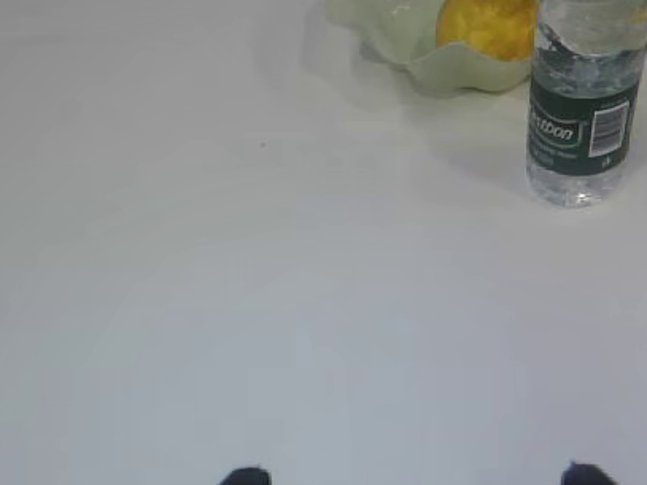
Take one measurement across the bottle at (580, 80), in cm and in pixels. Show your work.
Actual size ≈ 5.6 cm
Edge pixels: (532, 76), (638, 86)
Size in the image = √((638 - 532)² + (86 - 76)²) = 106 px
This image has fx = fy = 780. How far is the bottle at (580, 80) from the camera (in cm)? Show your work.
Distance from the camera = focal length × actual size / size in the image = 780 × 5.6 / 106 = 41.2 cm
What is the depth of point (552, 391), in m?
0.40
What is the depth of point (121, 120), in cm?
57.3
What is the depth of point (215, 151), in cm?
54.0
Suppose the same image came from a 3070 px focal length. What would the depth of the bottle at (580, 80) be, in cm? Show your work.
Distance from the camera = focal length × actual size / size in the image = 3070 × 5.6 / 106 = 162.2 cm
